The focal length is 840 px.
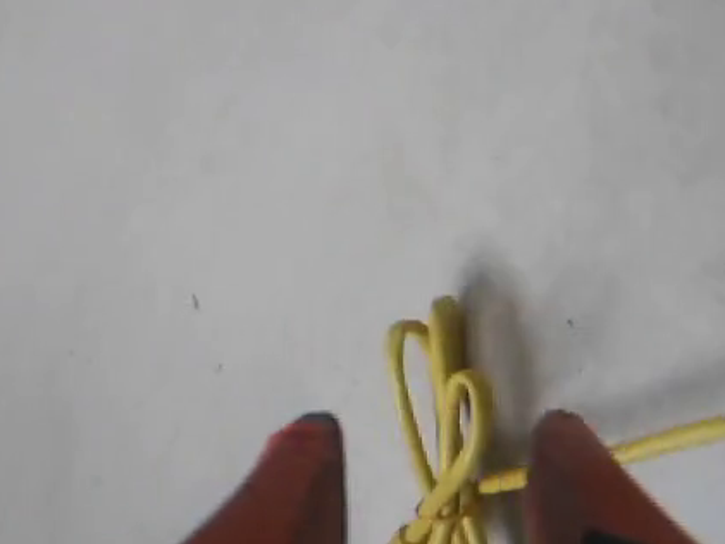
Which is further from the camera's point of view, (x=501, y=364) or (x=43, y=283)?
(x=43, y=283)

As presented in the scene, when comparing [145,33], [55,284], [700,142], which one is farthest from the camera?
[55,284]

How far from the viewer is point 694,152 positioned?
0.728 feet

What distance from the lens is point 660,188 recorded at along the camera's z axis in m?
0.23

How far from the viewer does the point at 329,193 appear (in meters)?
0.30

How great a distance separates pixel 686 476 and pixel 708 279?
5.4cm

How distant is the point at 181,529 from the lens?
13.66 inches

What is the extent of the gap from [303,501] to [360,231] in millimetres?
201

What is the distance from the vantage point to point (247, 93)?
31.8 cm

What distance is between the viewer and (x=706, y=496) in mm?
225

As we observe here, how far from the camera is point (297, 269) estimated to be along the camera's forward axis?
0.31m

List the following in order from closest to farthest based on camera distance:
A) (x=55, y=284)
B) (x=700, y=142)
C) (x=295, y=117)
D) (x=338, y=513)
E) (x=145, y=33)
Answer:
(x=338, y=513) < (x=700, y=142) < (x=295, y=117) < (x=145, y=33) < (x=55, y=284)

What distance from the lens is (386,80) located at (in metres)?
0.28

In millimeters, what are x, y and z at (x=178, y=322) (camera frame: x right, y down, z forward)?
(-72, 20, 343)

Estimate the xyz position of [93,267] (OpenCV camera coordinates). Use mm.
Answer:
(-113, -2, 372)

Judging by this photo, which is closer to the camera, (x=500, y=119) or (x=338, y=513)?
(x=338, y=513)

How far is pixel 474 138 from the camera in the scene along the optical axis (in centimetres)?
26.2

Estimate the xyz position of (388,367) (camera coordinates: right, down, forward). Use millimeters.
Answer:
(8, 30, 263)

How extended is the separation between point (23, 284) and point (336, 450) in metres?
0.33

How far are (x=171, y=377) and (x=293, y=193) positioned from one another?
9.6 cm

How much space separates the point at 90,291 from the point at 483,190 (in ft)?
0.63

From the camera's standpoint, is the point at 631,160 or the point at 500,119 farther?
the point at 500,119

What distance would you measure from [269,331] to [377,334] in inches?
1.92
